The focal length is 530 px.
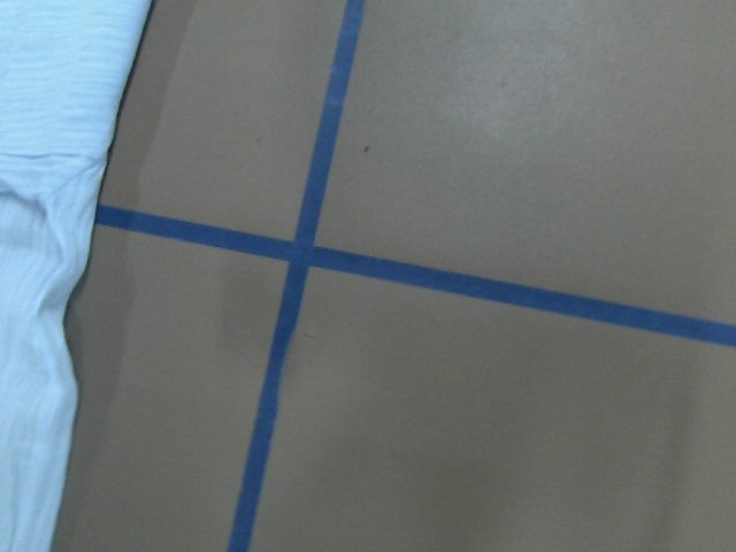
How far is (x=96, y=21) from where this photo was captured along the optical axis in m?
0.265

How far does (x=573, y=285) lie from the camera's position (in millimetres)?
249

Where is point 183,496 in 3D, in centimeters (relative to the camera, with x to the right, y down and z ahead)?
(-8.7, 10.4, 24.8)

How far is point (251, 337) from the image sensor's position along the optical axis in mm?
255

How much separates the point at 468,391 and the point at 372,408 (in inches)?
1.79

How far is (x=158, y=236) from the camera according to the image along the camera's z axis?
26.3 centimetres

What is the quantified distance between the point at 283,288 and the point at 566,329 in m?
0.135

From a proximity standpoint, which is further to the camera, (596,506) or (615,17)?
(615,17)

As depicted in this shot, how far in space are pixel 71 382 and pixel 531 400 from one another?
21.6cm

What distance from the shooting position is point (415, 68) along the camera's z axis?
0.265m

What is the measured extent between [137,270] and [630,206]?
24.0cm

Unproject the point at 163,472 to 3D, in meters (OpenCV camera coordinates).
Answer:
(-0.097, 0.093, 0.250)

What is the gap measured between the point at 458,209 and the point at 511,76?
7.2cm

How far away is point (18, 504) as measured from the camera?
25.0 cm

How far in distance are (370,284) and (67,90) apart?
177mm

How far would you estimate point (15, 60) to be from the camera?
272mm

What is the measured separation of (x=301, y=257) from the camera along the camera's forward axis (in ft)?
0.846

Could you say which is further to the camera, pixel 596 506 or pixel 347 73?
pixel 347 73

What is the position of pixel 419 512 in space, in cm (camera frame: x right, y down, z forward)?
(2.3, 10.8, 24.2)

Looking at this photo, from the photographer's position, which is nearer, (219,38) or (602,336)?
(602,336)

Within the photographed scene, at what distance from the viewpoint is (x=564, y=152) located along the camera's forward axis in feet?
0.839
